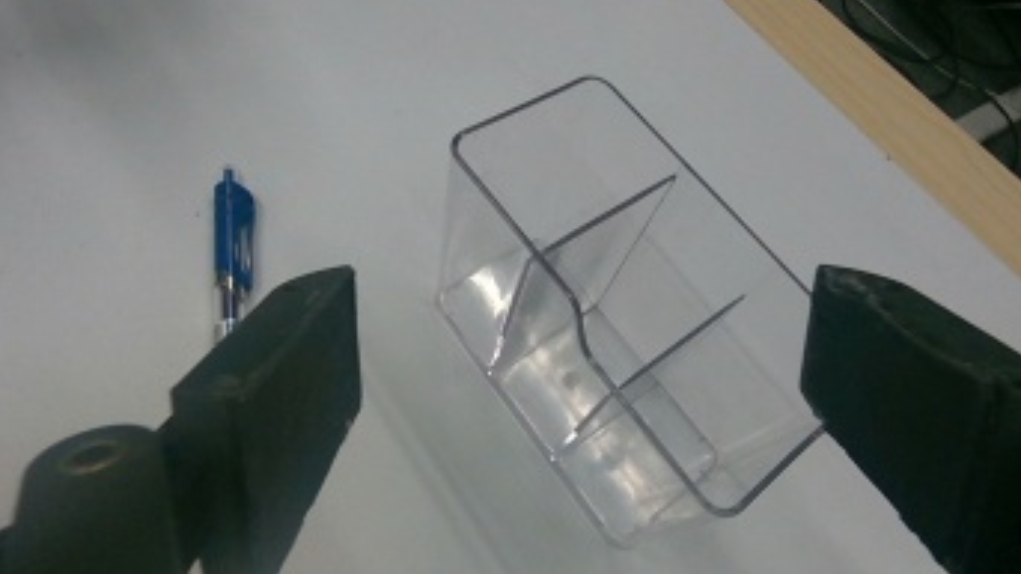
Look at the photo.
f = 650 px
width of the organizer in scene (millimeters)	132
